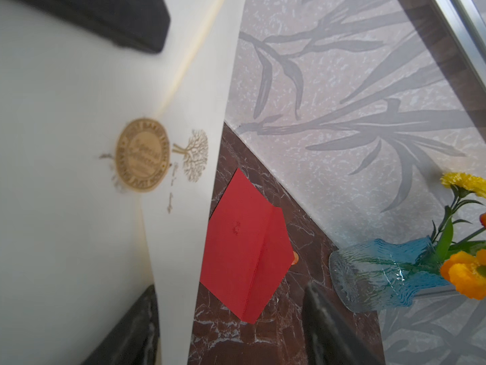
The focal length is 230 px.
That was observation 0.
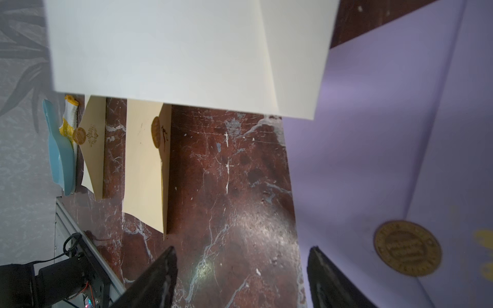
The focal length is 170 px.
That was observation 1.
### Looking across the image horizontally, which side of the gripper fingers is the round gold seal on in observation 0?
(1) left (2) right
1

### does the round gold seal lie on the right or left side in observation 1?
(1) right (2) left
1

